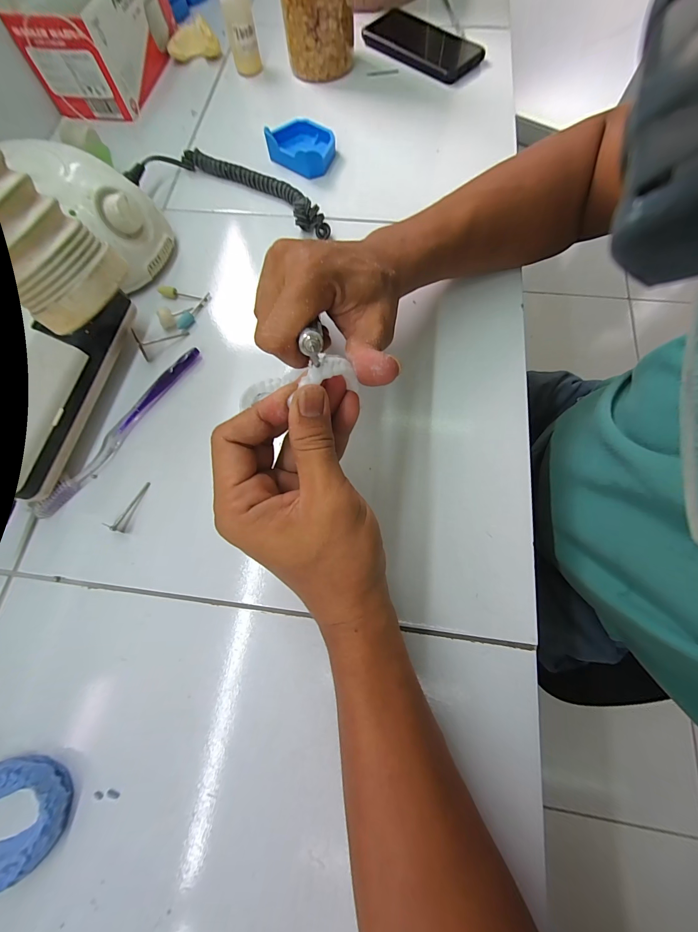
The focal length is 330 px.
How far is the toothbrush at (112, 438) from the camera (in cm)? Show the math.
Edge pixels: (199, 352), (39, 517)
True size across the view ~ 20.1 cm
Size in pixels = sqrt((199 - 39)**2 + (517 - 352)**2) = 230 px
Distance from the camera = focal length * true size / size in pixels = 330 * 20.1 / 230 = 28.8 cm
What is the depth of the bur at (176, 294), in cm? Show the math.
Edge pixels: (159, 286), (200, 300)
True size across the view ~ 4.4 cm
Size in pixels = sqrt((200 - 159)**2 + (300 - 286)**2) = 43 px
Distance from the camera = focal length * true size / size in pixels = 330 * 4.4 / 43 = 33.8 cm
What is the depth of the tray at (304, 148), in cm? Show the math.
Edge pixels: (267, 148), (336, 148)
True size across the view ~ 8.2 cm
Size in pixels = 336 - 267 = 69 px
Distance from the camera = focal length * true size / size in pixels = 330 * 8.2 / 69 = 39.2 cm
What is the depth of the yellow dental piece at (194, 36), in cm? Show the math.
Edge pixels: (167, 45), (221, 45)
True size across the view ~ 7.5 cm
Size in pixels = 221 - 167 = 54 px
Distance from the camera = focal length * true size / size in pixels = 330 * 7.5 / 54 = 45.8 cm
